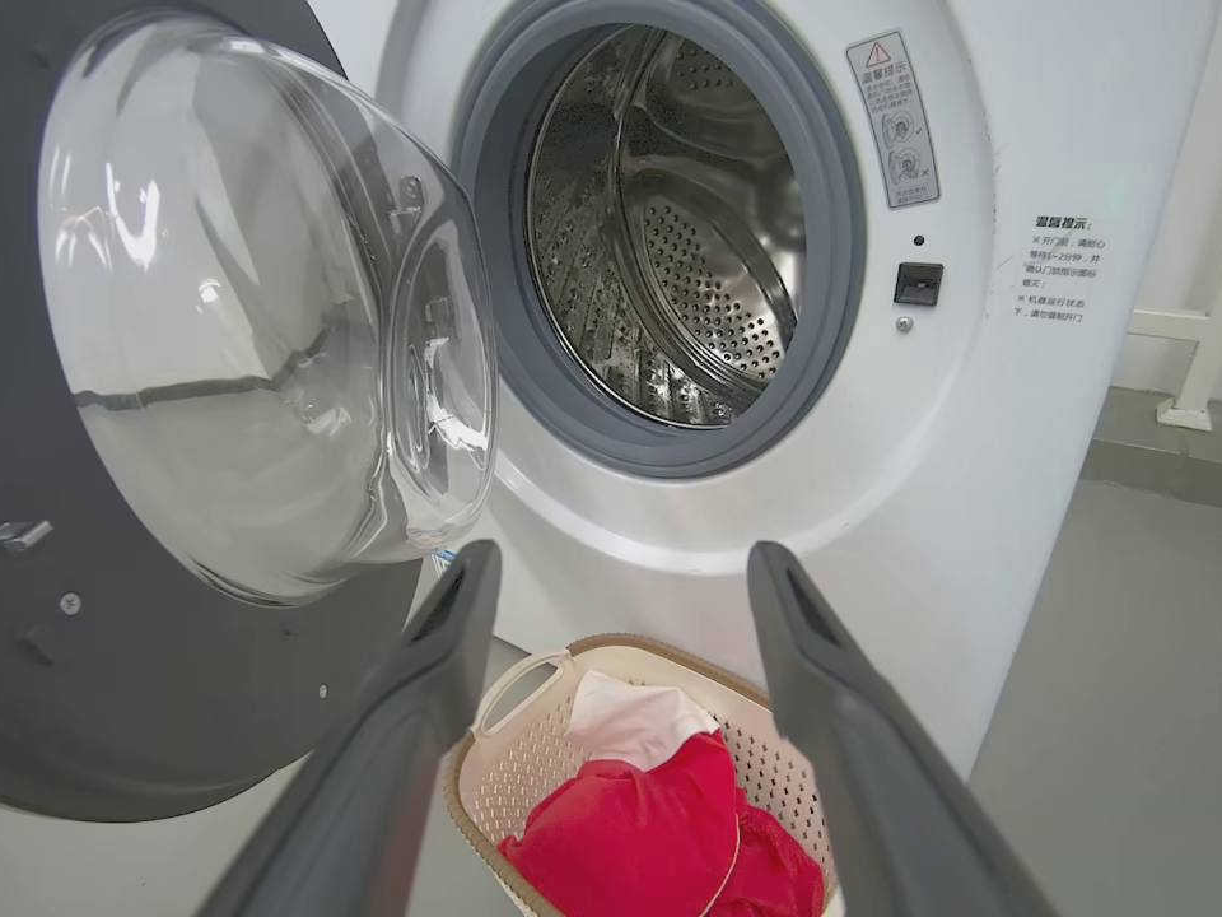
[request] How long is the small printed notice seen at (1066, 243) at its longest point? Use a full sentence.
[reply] Along its longest axis, the small printed notice seen at (1066, 243) measures 1.8 inches.
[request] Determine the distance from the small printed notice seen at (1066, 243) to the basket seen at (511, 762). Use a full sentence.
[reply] The small printed notice seen at (1066, 243) and the basket seen at (511, 762) sit about 20.0 inches from each other.
